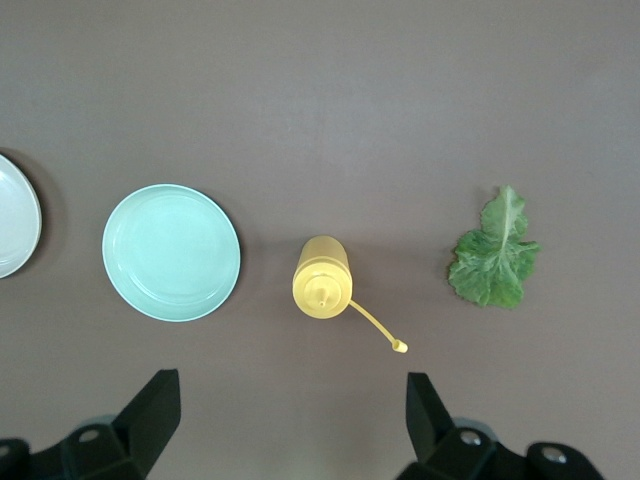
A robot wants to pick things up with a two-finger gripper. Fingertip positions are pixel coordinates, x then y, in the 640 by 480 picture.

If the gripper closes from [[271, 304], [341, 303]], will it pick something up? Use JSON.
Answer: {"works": false, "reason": "slips"}

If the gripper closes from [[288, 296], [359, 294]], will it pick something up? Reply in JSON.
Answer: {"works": true}

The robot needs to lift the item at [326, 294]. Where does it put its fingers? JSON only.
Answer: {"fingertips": [[284, 280], [360, 292]]}

